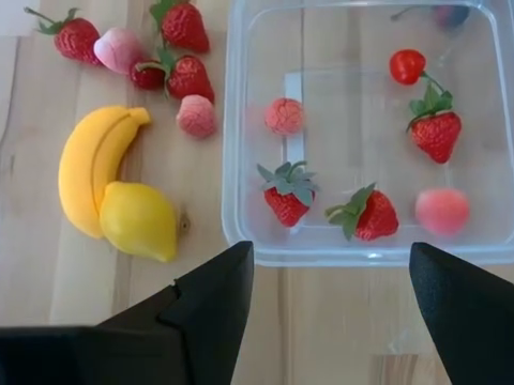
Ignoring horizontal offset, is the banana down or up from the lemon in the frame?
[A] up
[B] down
A

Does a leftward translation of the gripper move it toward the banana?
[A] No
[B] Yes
B

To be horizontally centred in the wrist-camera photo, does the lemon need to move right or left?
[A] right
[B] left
A

